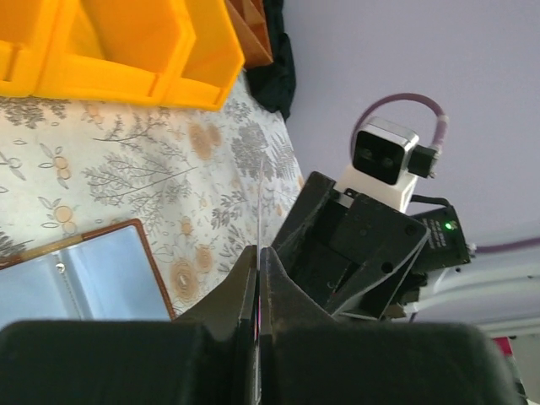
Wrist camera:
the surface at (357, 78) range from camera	77.8 centimeters
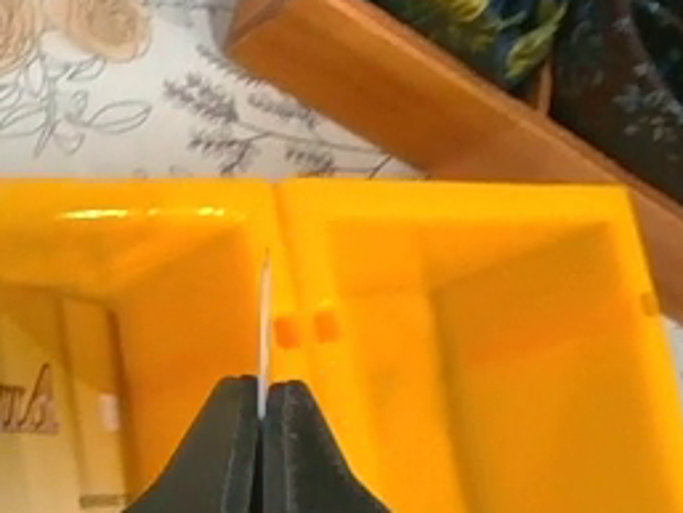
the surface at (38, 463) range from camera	24.3 centimeters
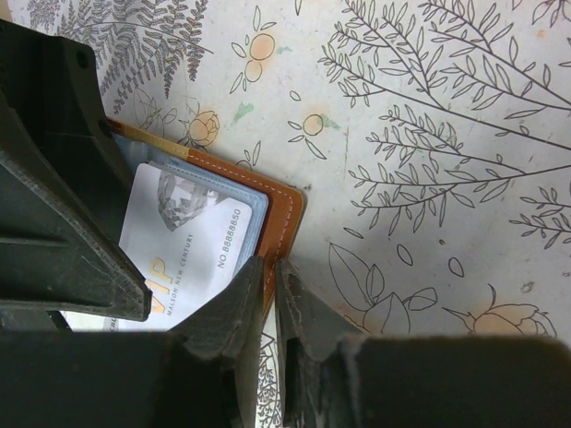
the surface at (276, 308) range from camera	14.4 centimeters
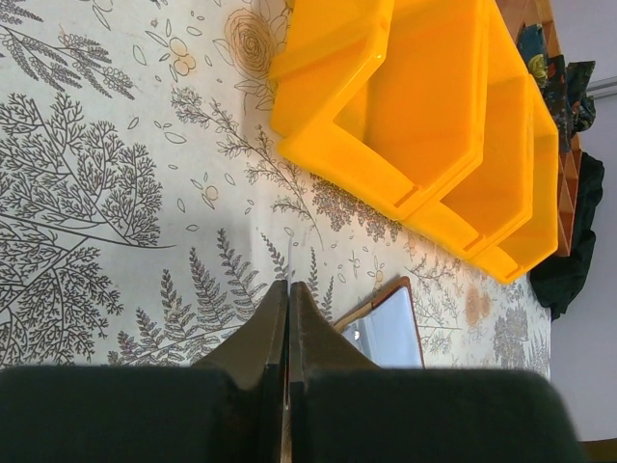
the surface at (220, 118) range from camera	21.6 centimeters
